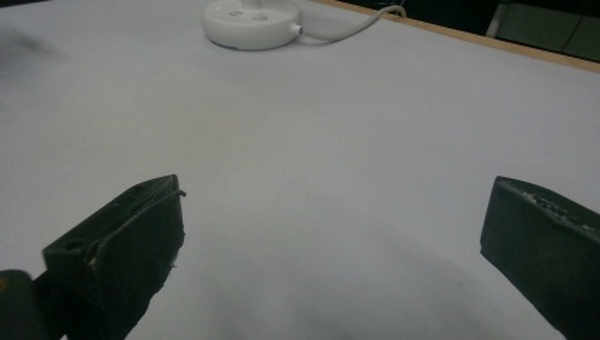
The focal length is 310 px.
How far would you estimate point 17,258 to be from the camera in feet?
0.499

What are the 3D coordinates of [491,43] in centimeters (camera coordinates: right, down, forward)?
(25.1, -16.6, 39.6)

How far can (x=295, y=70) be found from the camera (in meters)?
0.310

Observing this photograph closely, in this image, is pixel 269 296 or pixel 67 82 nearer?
pixel 269 296

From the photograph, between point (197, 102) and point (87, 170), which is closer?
point (87, 170)

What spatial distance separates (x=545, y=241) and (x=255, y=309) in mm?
112

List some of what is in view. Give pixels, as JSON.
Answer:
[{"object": "white cable", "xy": [347, 29]}]

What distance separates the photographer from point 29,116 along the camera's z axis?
240 millimetres

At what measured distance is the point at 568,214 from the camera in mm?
67

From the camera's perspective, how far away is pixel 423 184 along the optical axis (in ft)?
0.648

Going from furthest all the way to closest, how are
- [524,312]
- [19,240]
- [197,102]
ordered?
[197,102] > [19,240] > [524,312]

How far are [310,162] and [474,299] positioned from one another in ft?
0.393

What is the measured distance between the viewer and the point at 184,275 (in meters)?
0.148

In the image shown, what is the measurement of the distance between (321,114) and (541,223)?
196 millimetres

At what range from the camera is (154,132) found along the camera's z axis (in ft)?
0.753

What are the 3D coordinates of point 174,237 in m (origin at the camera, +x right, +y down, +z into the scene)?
(-0.033, 0.018, 0.082)

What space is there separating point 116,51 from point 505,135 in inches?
15.23

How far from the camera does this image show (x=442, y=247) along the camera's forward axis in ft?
0.538
